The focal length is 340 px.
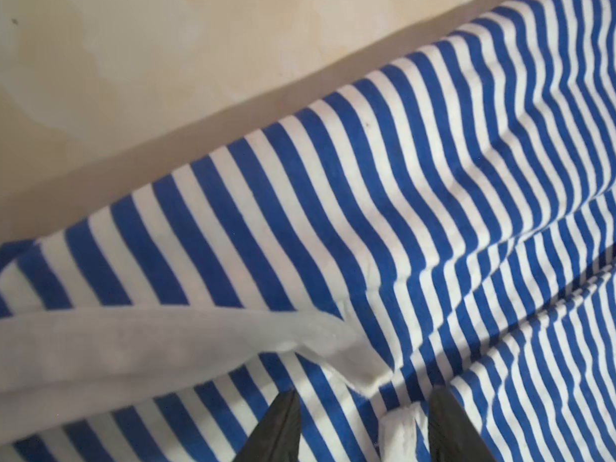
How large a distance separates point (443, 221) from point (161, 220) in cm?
8.2

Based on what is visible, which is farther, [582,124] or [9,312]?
[582,124]

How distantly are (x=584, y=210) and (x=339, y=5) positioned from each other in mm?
122

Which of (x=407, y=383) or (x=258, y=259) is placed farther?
(x=407, y=383)

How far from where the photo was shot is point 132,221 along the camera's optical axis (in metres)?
0.092

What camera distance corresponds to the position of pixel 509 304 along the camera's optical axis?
4.89 inches

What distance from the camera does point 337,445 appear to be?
0.394 feet

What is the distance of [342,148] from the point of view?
97mm

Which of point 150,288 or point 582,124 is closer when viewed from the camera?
point 150,288

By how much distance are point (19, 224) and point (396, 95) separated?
10.2 centimetres

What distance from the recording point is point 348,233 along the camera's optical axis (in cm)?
10.2

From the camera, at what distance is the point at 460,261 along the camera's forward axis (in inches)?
4.34

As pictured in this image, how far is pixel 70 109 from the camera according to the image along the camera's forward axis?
9.1cm

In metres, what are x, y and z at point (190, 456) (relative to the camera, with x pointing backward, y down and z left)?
(-0.108, 0.063, 0.034)

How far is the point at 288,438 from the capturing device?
0.086m

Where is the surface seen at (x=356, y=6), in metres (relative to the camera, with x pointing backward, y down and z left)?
(-0.099, -0.063, -0.015)

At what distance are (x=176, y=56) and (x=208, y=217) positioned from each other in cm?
4.0

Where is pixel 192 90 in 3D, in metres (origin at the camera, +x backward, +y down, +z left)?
(-0.095, -0.035, 0.030)

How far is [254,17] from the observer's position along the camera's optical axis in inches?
3.73

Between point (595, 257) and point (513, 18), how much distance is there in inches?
3.96

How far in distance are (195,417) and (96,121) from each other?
0.264 feet
